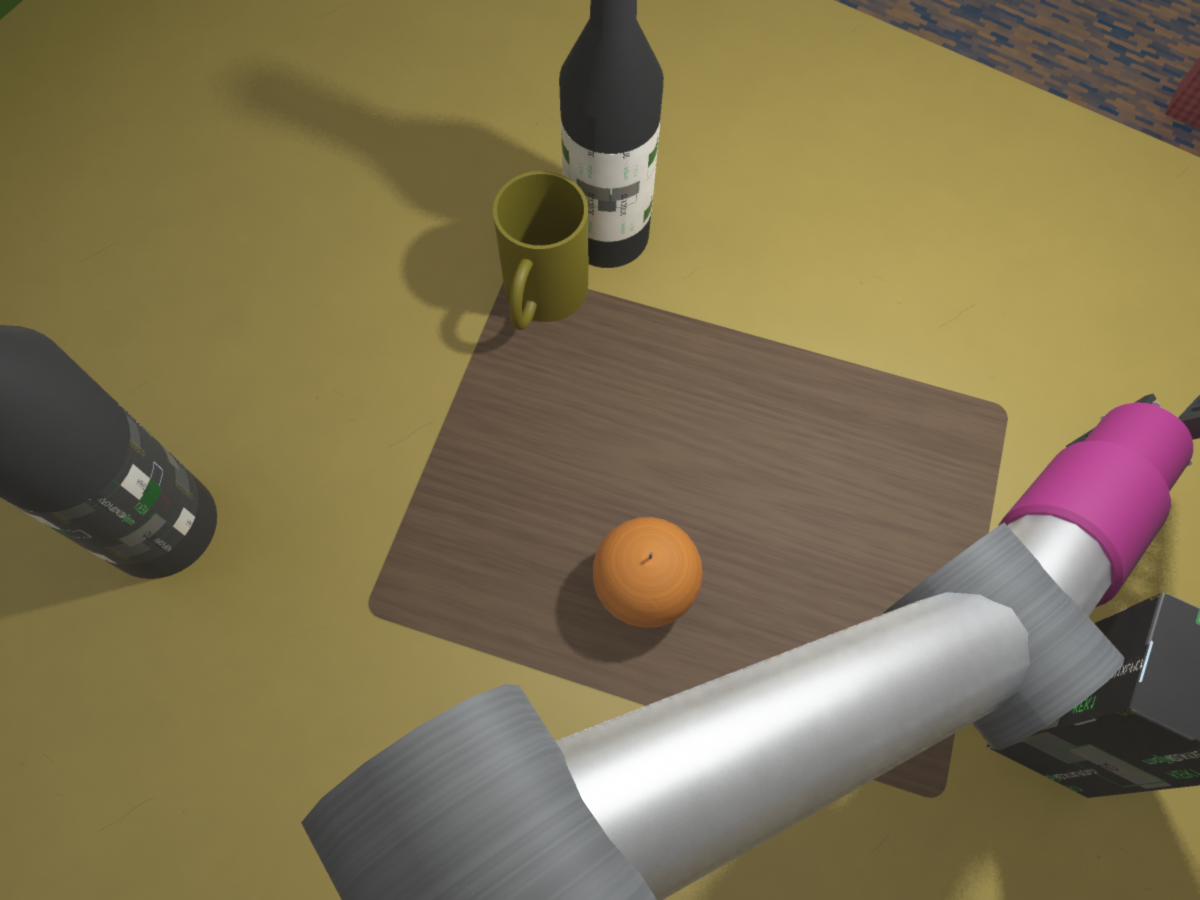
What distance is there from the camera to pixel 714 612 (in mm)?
727

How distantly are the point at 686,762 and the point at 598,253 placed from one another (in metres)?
0.579

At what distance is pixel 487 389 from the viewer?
2.622 ft

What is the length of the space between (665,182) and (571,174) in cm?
15.9

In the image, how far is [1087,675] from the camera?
45.4cm

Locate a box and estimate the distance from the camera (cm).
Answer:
[1131, 710], 50.8 cm

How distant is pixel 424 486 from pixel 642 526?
0.191 metres

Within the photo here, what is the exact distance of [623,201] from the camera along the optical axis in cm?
76.4

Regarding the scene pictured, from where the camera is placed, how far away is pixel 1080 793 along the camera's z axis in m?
0.677

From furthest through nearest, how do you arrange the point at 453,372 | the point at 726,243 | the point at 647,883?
the point at 726,243 → the point at 453,372 → the point at 647,883

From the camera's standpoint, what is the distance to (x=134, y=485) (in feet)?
2.044

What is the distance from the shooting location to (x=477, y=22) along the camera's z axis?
96.0cm

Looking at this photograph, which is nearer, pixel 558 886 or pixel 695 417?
pixel 558 886

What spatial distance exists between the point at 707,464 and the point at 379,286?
327mm

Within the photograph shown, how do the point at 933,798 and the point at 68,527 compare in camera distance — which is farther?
the point at 933,798

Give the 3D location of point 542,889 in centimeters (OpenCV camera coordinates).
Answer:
(-1.6, 12.0, 26.1)

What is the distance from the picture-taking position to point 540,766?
0.287 m

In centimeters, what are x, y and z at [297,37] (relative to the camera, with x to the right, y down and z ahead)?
(-30.1, -41.1, 95.0)
